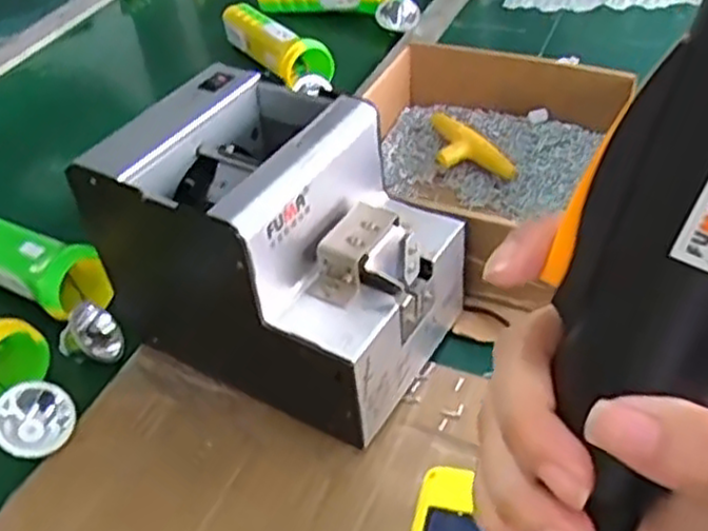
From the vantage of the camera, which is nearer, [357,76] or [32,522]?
[32,522]

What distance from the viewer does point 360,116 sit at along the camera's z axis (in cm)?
43.6

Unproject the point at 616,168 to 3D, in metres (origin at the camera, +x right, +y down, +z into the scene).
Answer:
(0.063, -0.024, 0.187)

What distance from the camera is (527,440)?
202mm

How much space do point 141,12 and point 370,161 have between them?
0.74m

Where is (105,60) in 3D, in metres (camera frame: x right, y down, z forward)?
(-0.330, -0.272, 1.030)

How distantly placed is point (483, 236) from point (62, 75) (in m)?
0.74

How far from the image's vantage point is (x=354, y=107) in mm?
434

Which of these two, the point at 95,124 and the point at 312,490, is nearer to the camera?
the point at 312,490

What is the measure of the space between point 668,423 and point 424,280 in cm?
25.9

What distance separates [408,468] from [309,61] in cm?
43.9

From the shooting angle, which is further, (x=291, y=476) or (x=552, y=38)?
(x=552, y=38)

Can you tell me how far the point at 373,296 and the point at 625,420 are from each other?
0.783 ft

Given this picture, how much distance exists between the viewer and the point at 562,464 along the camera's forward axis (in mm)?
197

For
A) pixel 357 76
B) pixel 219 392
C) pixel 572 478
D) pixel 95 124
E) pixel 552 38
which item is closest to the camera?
pixel 572 478

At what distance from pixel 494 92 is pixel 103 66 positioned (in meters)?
0.62

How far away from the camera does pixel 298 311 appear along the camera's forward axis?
1.353 ft

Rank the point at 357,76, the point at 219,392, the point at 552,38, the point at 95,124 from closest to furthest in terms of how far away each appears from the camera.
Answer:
the point at 219,392 → the point at 552,38 → the point at 357,76 → the point at 95,124

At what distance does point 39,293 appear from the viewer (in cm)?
52.5

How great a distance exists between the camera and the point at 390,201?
47.1 centimetres

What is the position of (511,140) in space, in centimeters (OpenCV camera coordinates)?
(12.3, -9.7, 60.4)

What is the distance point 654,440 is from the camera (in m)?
0.18

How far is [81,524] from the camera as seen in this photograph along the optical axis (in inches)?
16.48
